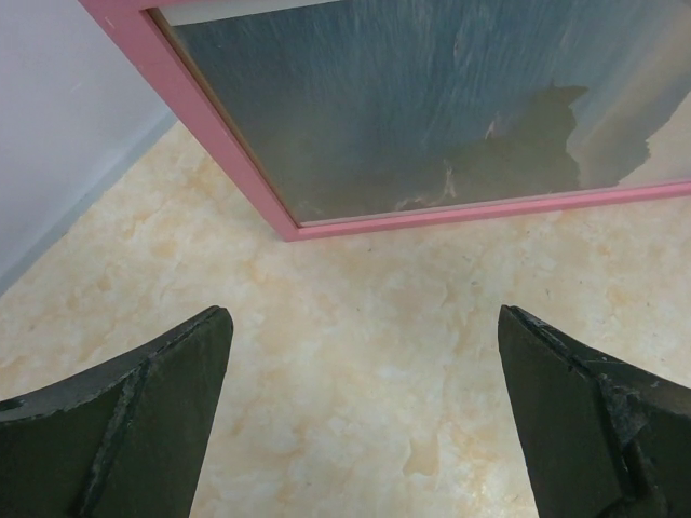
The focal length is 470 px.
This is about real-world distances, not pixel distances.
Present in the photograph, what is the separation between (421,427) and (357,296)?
13.6cm

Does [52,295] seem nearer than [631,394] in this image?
No

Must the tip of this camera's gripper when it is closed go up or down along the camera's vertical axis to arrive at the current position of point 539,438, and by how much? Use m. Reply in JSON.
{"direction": "down", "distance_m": 0.026}

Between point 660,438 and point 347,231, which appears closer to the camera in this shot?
point 660,438

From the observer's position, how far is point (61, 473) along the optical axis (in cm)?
6.8

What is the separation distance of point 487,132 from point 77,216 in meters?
0.472

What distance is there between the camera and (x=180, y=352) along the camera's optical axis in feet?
0.367

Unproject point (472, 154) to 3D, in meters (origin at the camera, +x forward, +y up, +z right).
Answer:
(0.358, 0.081, 0.099)

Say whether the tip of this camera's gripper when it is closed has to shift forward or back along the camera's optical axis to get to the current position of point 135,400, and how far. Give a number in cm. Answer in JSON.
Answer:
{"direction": "back", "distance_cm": 5.9}

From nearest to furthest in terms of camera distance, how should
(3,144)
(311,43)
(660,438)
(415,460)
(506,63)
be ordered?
(660,438) < (311,43) < (506,63) < (415,460) < (3,144)

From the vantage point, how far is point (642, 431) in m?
0.071

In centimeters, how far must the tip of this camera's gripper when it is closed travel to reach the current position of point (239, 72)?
16.8

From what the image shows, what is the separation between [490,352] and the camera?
0.422 metres

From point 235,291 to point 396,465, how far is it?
0.229m

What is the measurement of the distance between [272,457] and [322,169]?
0.254m

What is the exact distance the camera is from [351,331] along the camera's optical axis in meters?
0.448

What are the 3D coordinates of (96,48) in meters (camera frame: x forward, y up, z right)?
(0.490, 0.219, -0.258)

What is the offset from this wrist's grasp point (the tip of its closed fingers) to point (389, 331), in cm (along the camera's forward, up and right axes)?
(29.4, -5.0, 3.6)

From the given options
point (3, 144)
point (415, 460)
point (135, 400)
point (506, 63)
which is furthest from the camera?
point (3, 144)

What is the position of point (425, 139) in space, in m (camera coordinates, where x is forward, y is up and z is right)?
(0.332, 0.085, 0.058)

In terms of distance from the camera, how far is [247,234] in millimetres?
508

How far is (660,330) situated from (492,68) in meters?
0.300

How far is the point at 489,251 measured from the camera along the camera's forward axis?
46.0cm

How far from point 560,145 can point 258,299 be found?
12.21 inches

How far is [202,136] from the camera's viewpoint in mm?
290

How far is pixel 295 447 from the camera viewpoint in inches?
16.33

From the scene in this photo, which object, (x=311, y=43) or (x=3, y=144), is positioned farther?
(x=3, y=144)
